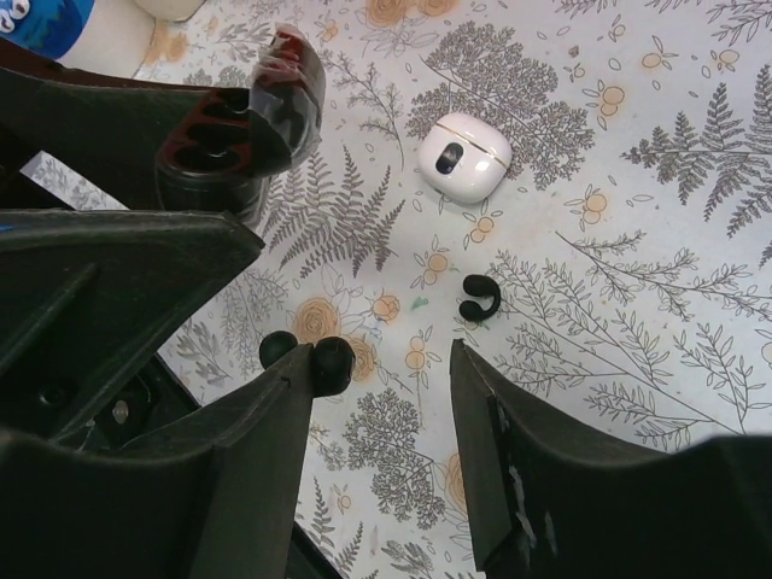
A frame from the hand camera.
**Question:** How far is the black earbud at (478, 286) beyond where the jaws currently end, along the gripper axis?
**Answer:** about 9.4 cm

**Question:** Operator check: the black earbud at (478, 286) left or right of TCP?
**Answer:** right

